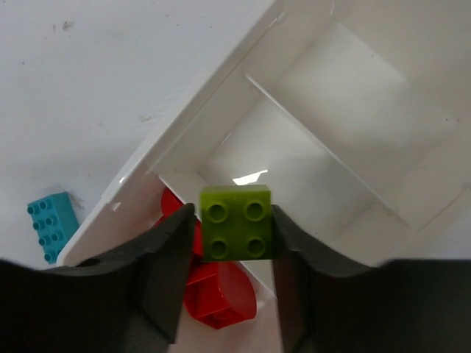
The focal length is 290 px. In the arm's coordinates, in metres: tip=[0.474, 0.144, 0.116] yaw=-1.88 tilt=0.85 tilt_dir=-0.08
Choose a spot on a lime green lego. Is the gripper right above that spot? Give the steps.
Lime green lego: pixel (236, 212)
Where the gripper would land: (230, 211)
Offset right in the image ≈ 0.008 m
Offset up in the image ≈ 0.004 m
Image right, in the arm's axes = (cos(yaw), sin(yaw)) = (cos(-1.88), sin(-1.88)) = (-0.304, -0.953)
Image up, in the arm's axes = (-sin(yaw), cos(yaw)) = (0.953, -0.304)
Move = offset right × image right + offset up × image up = 0.008 × (-0.304, -0.953) + 0.004 × (0.953, -0.304) = (0.001, -0.009) m
New position = tip + move = (0.474, 0.144) + (0.001, -0.009) = (0.475, 0.135) m
Distance to move = √(0.001² + (-0.009)²) = 0.009 m
Lined up (within 0.02 m)? 0.009 < 0.02, so yes
